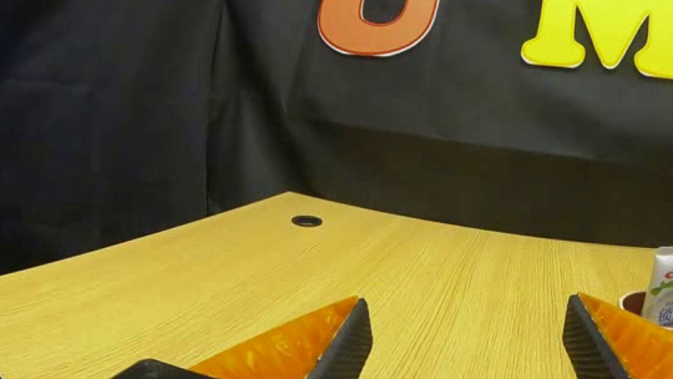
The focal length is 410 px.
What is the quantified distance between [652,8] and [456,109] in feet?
1.359

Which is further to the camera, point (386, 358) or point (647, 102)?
point (647, 102)

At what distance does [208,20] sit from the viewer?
784mm

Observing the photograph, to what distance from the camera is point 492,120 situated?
633 millimetres

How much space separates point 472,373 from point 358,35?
2.207ft

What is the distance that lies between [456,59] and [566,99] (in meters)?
0.212

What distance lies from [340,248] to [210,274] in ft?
0.666

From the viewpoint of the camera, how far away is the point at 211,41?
2.645 feet

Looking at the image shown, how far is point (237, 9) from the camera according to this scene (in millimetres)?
787

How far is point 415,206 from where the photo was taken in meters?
0.743

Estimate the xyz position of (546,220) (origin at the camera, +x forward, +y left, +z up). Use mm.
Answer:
(634, -365, -70)

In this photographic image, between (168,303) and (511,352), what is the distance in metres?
0.357

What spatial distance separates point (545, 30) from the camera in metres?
0.555

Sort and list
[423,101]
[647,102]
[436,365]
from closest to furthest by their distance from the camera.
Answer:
1. [436,365]
2. [647,102]
3. [423,101]

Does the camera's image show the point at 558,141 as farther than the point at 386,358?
Yes

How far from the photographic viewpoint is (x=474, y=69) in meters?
0.633

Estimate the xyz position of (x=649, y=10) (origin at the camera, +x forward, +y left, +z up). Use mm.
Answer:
(446, -502, 340)

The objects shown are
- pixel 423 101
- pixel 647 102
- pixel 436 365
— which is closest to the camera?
pixel 436 365

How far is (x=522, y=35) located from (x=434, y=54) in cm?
16.5

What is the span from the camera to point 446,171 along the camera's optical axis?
2.282 feet

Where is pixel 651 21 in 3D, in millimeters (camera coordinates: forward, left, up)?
(450, -503, 316)

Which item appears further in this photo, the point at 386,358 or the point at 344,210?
the point at 344,210

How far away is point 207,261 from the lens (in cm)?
51.2
